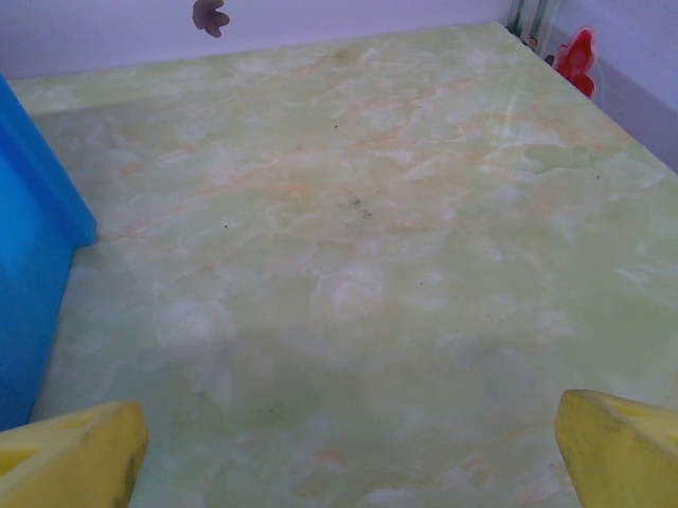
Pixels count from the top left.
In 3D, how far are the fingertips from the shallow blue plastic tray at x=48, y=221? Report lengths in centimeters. approximately 18.0 centimeters
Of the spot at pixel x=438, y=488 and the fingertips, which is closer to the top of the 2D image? the fingertips
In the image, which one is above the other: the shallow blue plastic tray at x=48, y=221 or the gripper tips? the shallow blue plastic tray at x=48, y=221
